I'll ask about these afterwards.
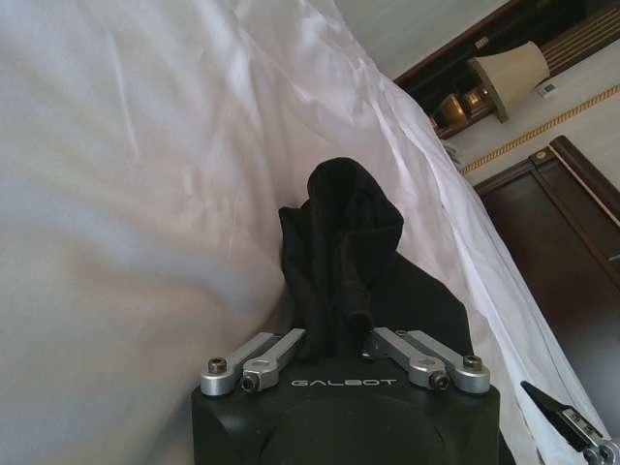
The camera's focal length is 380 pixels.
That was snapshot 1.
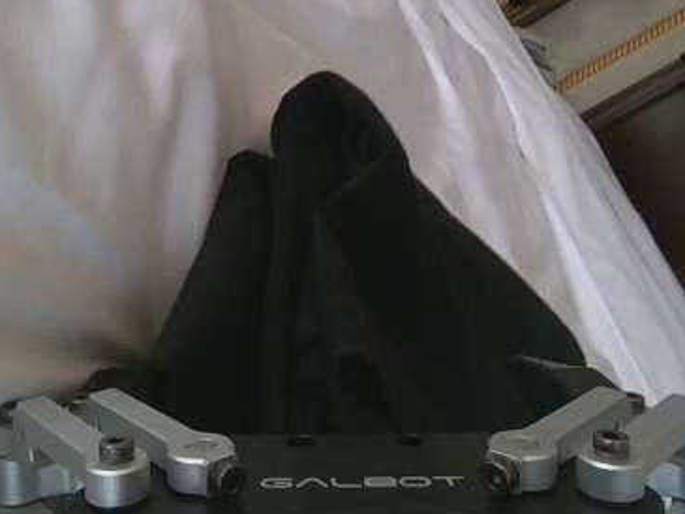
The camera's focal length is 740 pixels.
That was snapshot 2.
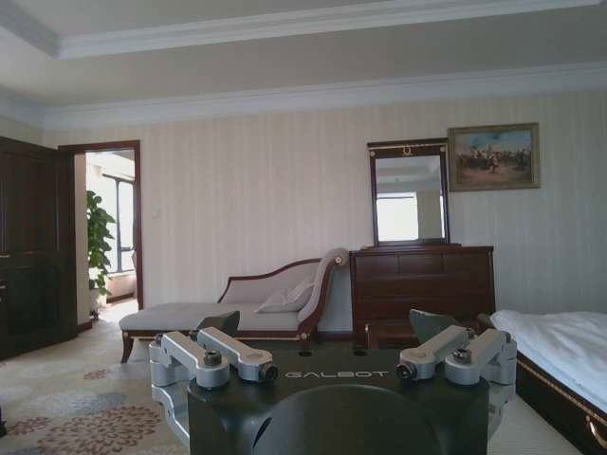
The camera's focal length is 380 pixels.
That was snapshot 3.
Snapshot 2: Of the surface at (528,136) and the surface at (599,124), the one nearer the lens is the surface at (528,136).
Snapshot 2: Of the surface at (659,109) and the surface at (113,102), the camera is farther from the surface at (659,109).
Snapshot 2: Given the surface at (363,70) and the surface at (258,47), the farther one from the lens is the surface at (363,70).
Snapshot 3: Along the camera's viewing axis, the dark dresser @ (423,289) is 302 cm out.
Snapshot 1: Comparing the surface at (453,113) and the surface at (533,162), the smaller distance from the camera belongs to the surface at (533,162).
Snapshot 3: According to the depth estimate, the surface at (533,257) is 338 cm from the camera.
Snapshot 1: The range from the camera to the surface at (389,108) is 111 cm.
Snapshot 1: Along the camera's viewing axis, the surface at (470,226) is 84 cm out.
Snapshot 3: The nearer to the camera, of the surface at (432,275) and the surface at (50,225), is the surface at (432,275).
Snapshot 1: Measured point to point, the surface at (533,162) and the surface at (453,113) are 57 cm apart.
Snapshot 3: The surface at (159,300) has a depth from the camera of 369 cm.
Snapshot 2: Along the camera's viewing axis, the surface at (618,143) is 215 cm out.
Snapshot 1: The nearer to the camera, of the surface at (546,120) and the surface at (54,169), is the surface at (54,169).
